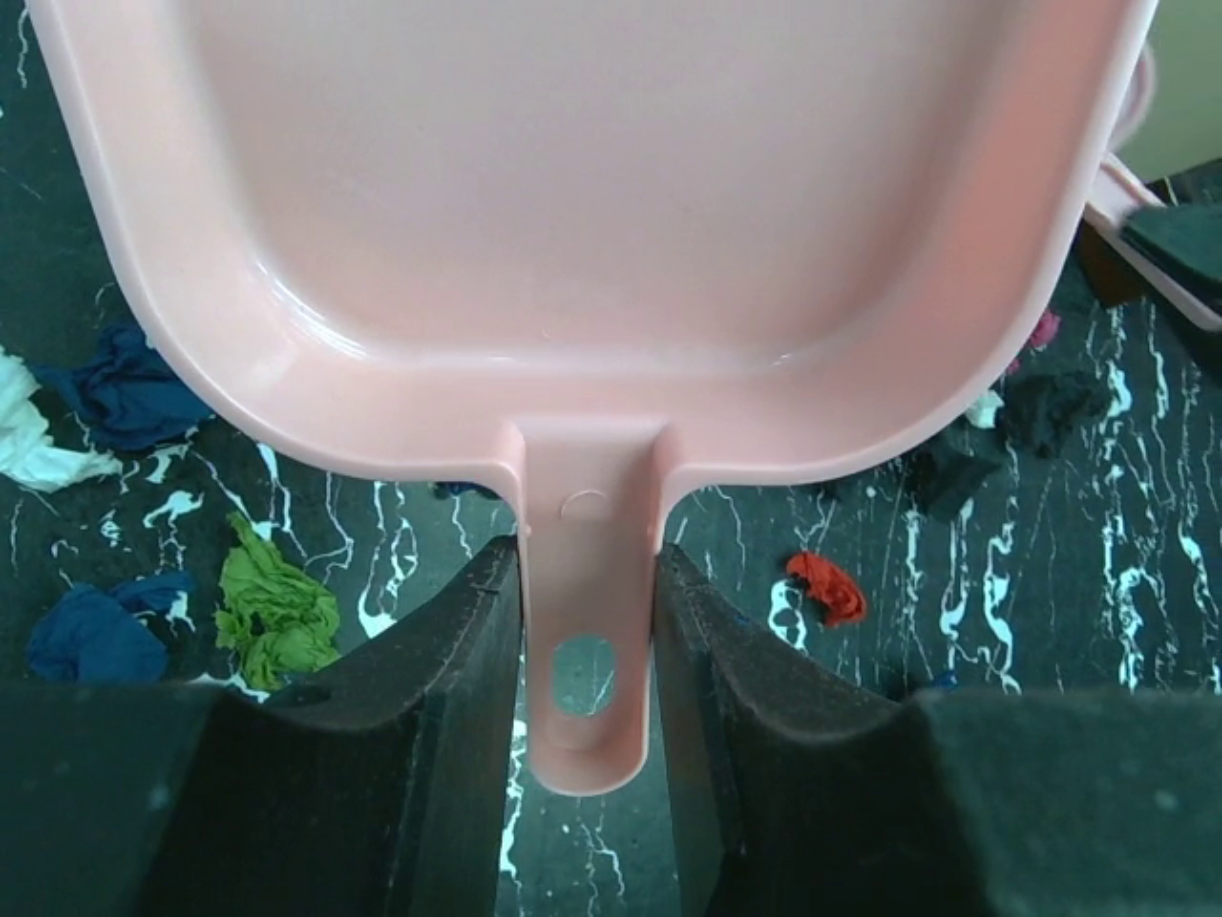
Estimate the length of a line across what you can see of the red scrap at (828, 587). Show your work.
True span ~ 4.9 cm
Endpoints: (802, 552), (853, 621)
Span in pixels = sqrt((853 - 802)**2 + (621 - 552)**2) = 86 px
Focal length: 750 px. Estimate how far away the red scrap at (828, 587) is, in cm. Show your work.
Depth = focal length * true span / span in pixels = 750 * 4.9 / 86 = 42.7 cm
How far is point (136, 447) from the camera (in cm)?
29.6
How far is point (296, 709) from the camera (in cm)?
6.3
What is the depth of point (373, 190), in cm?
12.1
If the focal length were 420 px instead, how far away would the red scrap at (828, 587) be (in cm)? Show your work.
Depth = focal length * true span / span in pixels = 420 * 4.9 / 86 = 23.9 cm
